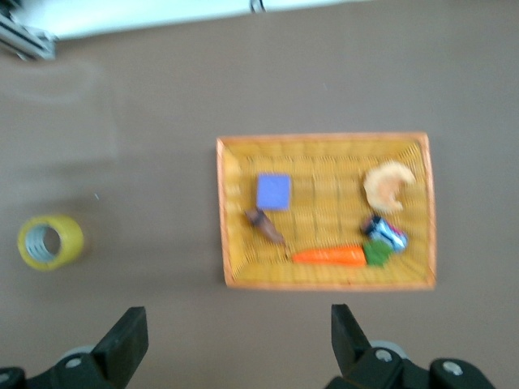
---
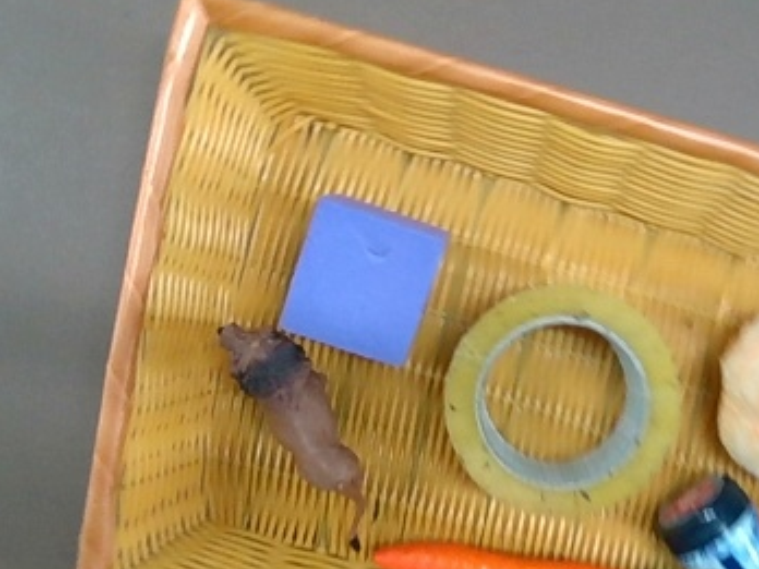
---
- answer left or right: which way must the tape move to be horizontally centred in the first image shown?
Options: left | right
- right
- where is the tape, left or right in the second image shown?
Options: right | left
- right
